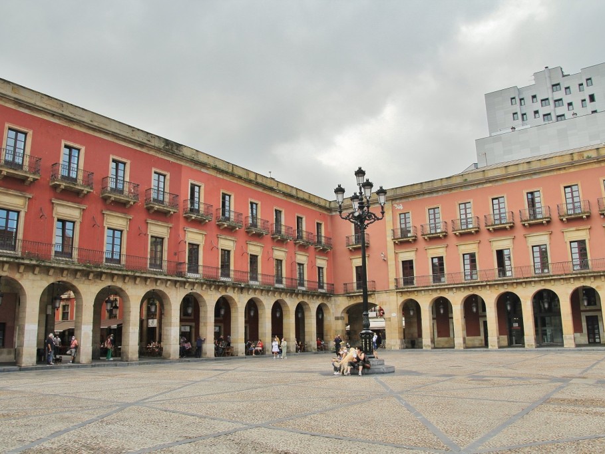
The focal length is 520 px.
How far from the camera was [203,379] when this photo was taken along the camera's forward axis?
589 inches

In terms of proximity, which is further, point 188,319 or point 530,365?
point 188,319

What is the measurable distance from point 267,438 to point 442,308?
103 feet

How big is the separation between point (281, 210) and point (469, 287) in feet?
44.2

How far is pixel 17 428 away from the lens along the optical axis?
23.5 feet

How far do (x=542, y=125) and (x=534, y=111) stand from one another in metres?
11.1

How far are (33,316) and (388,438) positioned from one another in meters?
18.6

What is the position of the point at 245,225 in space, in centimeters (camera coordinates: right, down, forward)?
(-352, -10, 3197)

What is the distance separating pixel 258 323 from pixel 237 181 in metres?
9.63

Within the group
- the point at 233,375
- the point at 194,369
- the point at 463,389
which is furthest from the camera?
the point at 194,369

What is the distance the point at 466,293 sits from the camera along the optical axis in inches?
1329

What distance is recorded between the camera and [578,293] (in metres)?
32.5

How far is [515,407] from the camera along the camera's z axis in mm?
8645

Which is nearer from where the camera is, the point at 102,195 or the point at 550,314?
the point at 102,195

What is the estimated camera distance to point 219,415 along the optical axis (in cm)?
817

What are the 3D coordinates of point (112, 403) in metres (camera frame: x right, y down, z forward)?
(-3.55, 3.31, 9.60)

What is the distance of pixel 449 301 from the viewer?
36.1 m

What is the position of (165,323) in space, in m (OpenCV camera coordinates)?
(-7.10, 4.98, 26.59)

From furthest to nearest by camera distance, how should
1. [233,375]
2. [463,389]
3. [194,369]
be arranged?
[194,369]
[233,375]
[463,389]

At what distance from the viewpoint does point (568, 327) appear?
98.9 ft

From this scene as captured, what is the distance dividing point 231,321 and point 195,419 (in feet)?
76.1

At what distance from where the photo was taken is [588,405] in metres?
8.63
